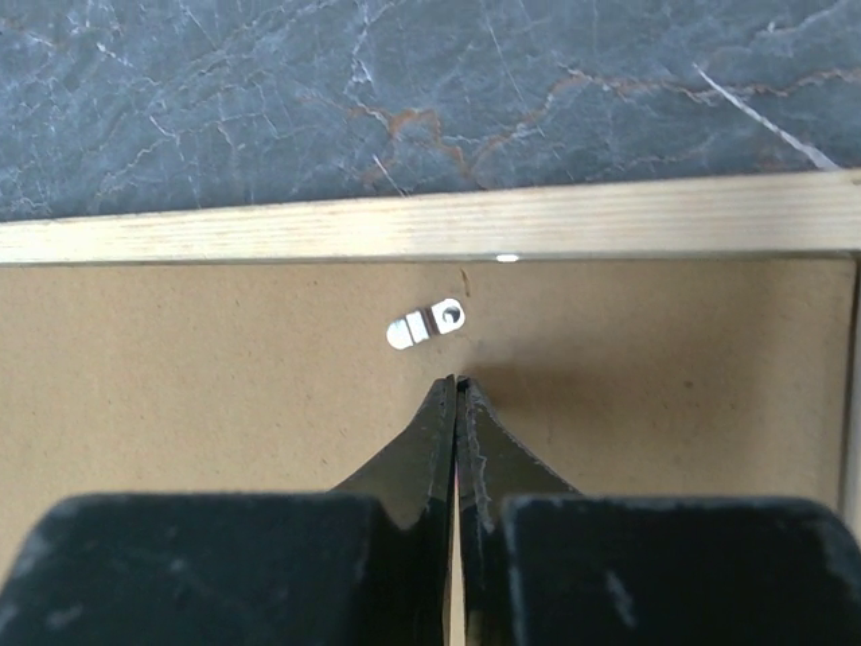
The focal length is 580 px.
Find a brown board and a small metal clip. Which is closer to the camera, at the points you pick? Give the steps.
Brown board: pixel (206, 377), depth: about 19.4 cm
Small metal clip: pixel (443, 316), depth: about 15.6 cm
Compare the depths: 15.6 < 19.4
Answer: small metal clip
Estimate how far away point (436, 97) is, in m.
0.162
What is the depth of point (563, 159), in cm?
14.9
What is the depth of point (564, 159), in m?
0.149
